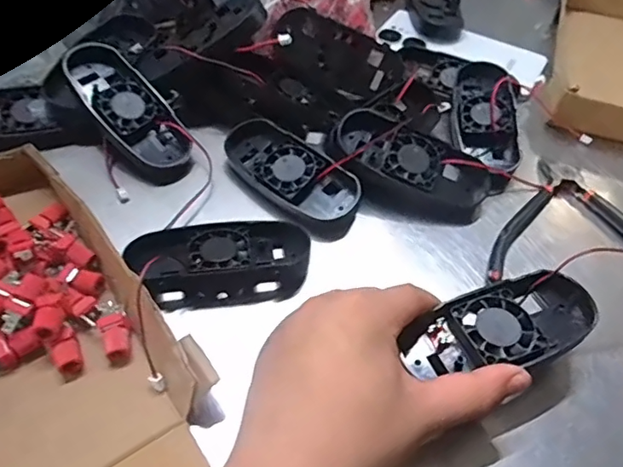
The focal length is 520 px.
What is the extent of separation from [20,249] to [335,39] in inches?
11.38

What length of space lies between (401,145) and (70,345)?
255 mm

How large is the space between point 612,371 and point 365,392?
174mm

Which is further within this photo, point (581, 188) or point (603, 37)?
point (603, 37)

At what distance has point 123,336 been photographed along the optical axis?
0.975 feet

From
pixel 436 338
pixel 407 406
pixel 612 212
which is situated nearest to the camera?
pixel 407 406

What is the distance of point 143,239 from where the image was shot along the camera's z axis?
0.339 metres

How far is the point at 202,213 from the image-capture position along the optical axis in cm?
37.6

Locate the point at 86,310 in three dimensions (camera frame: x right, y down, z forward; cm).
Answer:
(-13.2, 4.5, 30.5)

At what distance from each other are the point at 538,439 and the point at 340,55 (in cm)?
32.3

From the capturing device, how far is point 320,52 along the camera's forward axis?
44.1 centimetres

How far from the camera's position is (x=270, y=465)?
213 mm

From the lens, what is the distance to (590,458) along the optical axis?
0.906ft

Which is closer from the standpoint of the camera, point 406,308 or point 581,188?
point 406,308

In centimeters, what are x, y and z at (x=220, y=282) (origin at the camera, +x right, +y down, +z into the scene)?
(-5.6, 3.0, 32.1)

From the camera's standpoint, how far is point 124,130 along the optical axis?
0.385 m

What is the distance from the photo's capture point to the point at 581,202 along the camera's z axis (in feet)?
1.287

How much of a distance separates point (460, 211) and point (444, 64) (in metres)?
0.169

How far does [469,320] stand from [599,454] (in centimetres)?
9.6

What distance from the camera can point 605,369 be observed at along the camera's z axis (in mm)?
307

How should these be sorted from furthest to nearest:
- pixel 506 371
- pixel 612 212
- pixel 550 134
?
1. pixel 550 134
2. pixel 612 212
3. pixel 506 371

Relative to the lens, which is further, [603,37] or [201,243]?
[603,37]

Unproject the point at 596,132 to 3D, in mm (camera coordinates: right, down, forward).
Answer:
(239, -85, 438)
